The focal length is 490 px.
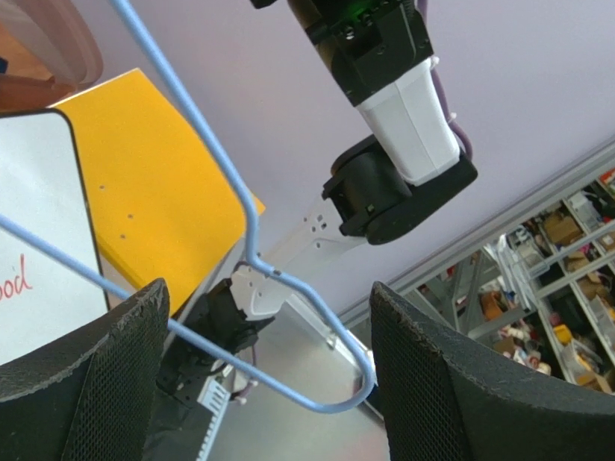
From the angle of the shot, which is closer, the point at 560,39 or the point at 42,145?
the point at 42,145

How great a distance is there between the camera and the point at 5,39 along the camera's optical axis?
772 mm

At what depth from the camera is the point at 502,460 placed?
0.065m

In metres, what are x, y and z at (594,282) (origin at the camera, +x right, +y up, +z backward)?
(2.709, -0.492, -4.795)

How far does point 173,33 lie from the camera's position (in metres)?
0.810

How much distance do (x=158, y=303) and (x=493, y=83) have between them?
770 millimetres

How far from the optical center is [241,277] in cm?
60.3

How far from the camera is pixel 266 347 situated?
84.3 centimetres

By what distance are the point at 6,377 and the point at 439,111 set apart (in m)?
0.358

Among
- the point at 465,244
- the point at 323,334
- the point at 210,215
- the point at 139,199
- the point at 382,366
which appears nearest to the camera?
the point at 382,366

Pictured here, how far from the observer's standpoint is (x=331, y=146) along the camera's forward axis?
865mm

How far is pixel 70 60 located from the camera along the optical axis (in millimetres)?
781

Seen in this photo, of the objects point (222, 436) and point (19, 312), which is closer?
point (19, 312)

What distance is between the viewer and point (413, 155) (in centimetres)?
40.8

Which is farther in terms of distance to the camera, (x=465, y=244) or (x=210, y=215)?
(x=465, y=244)

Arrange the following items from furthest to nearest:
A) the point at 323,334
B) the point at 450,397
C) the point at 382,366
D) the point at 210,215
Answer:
the point at 323,334 > the point at 210,215 > the point at 382,366 > the point at 450,397

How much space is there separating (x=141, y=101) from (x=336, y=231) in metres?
0.426

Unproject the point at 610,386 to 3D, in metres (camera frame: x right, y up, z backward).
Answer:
(2.443, -1.269, -4.108)

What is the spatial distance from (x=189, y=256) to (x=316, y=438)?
0.380 meters

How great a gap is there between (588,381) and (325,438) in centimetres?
414.6

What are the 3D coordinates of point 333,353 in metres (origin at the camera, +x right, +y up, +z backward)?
(0.049, -0.251, -0.995)

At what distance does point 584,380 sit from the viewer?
417.2 cm

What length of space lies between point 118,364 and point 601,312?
519.5cm
